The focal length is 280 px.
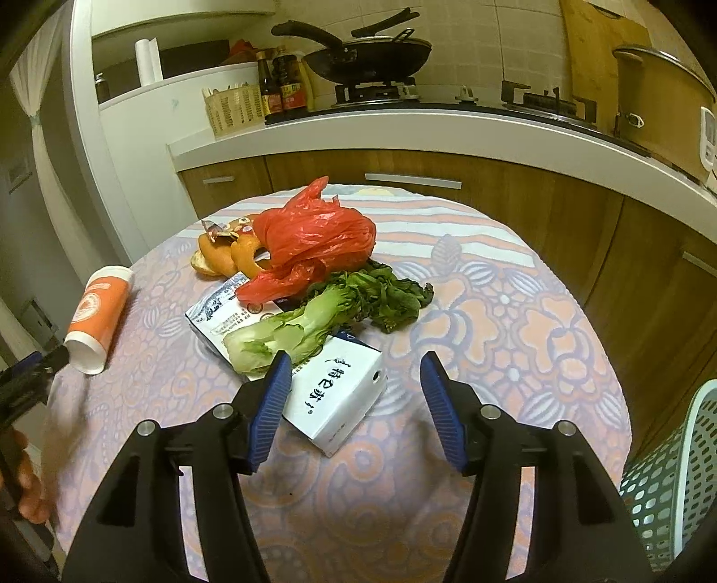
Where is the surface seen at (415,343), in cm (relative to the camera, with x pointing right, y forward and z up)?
(3.7, 17.4, -3.3)

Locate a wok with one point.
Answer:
(367,50)

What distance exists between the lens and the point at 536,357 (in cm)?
15.0

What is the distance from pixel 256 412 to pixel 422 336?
0.12m

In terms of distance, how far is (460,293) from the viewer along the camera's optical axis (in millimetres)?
196

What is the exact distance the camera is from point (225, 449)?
60 mm

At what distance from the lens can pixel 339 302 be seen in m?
0.15

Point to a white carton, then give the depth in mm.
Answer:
(335,399), 118 mm

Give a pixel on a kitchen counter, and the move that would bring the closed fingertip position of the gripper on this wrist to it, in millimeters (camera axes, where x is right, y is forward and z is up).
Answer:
[448,130], offset (108, 152, 232)

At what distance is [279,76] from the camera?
2.359 ft

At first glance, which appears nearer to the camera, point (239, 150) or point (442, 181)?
point (442, 181)

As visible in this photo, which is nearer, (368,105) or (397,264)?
(397,264)

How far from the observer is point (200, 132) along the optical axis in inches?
25.15

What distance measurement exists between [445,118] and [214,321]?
32.2 centimetres

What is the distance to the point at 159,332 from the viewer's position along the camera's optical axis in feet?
0.69

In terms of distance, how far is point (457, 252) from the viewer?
0.23 m

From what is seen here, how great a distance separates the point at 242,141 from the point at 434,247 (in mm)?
445

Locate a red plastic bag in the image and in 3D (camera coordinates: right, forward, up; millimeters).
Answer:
(313,242), at (-26, 159, 29)

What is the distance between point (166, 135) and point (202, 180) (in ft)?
0.70

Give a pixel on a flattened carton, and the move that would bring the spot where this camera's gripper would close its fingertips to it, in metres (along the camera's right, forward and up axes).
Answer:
[219,310], offset (-0.094, 0.039, 0.024)

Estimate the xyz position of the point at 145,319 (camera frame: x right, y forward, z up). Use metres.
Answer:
(-0.225, 0.227, -0.029)

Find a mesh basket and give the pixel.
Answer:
[672,485]

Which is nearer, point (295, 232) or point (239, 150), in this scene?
point (295, 232)
